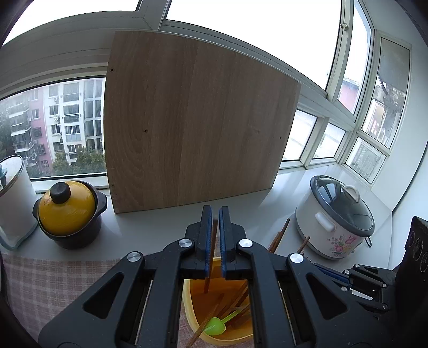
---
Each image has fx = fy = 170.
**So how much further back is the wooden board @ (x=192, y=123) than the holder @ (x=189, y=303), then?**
22.3 cm

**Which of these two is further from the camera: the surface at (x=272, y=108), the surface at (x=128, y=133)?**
The surface at (x=272, y=108)

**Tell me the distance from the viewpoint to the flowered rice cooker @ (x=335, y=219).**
30.4 cm

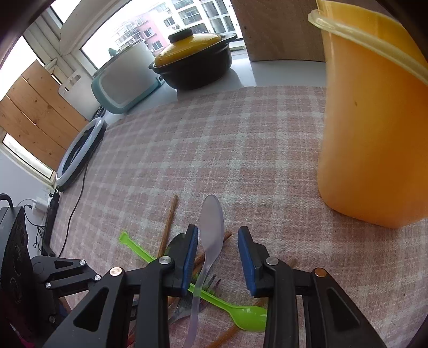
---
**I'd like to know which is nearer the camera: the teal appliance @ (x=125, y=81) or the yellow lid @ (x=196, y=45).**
The yellow lid

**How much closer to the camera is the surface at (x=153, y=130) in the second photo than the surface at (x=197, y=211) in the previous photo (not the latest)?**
18.2 cm

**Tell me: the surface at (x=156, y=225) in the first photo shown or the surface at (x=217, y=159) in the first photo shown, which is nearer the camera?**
The surface at (x=156, y=225) in the first photo shown

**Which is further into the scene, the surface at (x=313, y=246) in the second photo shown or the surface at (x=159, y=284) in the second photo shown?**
The surface at (x=313, y=246) in the second photo shown

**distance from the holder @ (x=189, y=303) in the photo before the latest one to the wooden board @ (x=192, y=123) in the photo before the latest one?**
33.0 cm

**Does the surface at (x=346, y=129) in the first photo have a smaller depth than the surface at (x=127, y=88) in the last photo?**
No

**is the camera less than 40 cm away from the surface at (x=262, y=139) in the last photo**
Yes

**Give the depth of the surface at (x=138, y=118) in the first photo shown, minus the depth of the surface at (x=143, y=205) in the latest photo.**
9.8 cm

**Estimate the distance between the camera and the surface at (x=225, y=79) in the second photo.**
26.8 cm

